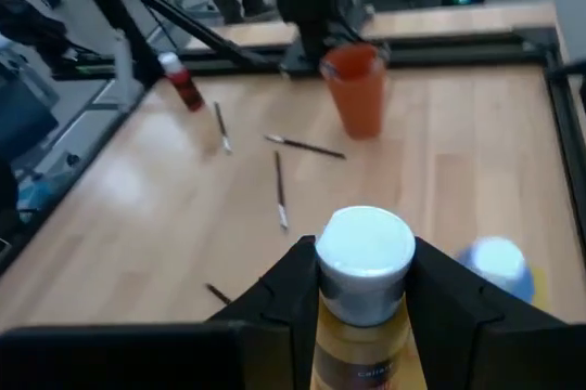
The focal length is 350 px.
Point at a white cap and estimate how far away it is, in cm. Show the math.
Pixel: (365, 245)
Endpoints: (345, 321), (375, 208)
Size in the image = sqrt((375 - 345)**2 + (321 - 208)**2) = 117 px
True size ~ 3.3 cm
Depth = focal length * true size / size in the image = 350 * 3.3 / 117 = 9.9 cm
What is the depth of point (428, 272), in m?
0.081
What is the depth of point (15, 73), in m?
1.553
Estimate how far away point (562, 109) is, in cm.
45.7
